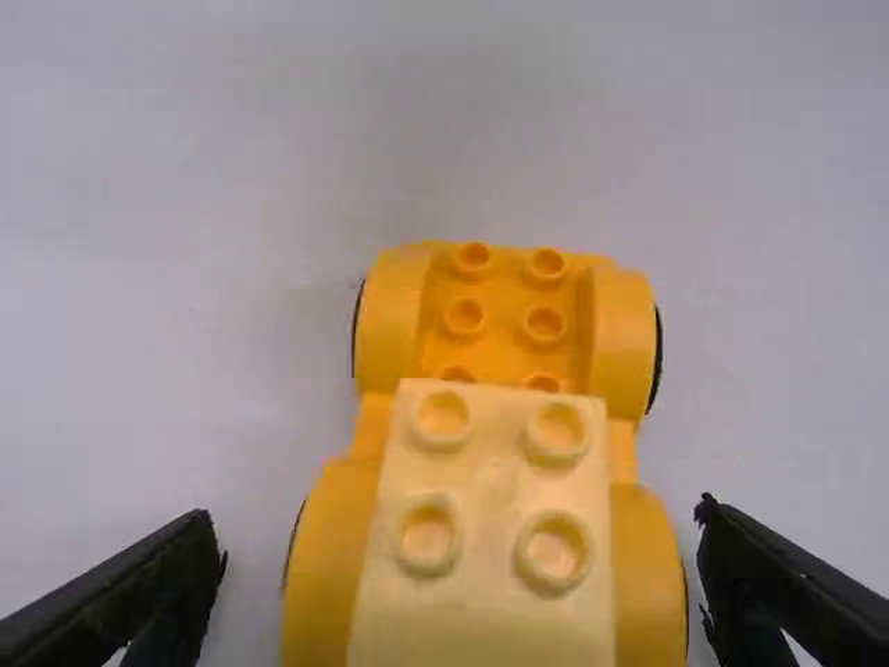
### Give the straight-line distance between the paler yellow block seen at (479, 556) and the tool tip. Round it.
approx. 0.03 m

